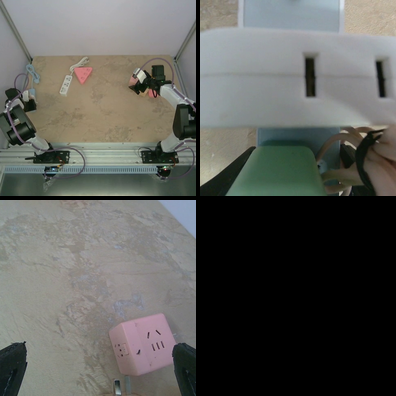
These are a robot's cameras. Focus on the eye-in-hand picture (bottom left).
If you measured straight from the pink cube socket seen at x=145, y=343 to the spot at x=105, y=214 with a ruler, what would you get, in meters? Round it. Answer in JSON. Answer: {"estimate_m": 0.28}
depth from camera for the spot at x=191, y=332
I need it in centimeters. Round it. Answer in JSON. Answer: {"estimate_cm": 27}
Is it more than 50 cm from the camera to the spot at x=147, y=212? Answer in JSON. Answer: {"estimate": false}
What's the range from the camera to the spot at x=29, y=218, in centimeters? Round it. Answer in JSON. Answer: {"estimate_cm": 29}
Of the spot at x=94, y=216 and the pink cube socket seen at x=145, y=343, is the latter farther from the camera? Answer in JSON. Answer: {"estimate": false}
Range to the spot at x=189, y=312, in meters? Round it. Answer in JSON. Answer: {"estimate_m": 0.28}
